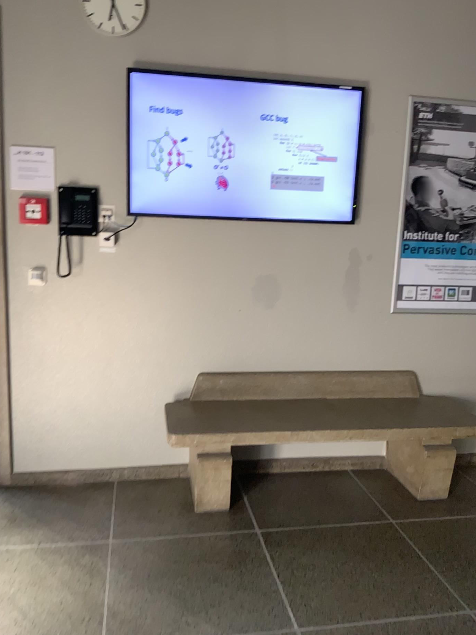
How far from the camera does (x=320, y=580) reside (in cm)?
230

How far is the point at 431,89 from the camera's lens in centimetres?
314

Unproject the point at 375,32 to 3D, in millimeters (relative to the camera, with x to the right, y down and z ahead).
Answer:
(748, -1555, 3026)

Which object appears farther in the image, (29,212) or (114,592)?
(29,212)

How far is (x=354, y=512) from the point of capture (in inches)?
112

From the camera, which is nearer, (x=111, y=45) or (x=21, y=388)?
(x=111, y=45)

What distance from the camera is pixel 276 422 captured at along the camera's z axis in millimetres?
2850

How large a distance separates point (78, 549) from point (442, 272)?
2481mm

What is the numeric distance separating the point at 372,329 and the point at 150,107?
176 centimetres

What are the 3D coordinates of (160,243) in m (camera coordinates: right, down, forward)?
(-0.42, -0.40, 3.02)

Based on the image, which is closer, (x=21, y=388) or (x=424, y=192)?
(x=21, y=388)

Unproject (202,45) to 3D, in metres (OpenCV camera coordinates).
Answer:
(-0.19, -1.41, 2.88)

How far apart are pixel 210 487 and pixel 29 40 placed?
2.38m

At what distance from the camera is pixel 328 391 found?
319 centimetres

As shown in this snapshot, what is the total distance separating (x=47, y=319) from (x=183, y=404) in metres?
0.86

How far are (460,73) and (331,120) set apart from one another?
2.73ft

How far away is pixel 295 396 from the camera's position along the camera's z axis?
315 cm

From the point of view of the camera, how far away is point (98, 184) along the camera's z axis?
290 centimetres

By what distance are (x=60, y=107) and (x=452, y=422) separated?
2.62m

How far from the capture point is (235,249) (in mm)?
3092

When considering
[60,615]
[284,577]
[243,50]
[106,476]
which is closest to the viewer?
[60,615]

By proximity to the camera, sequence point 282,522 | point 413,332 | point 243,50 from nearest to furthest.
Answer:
point 282,522 < point 243,50 < point 413,332

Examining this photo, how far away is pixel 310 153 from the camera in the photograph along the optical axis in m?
3.02
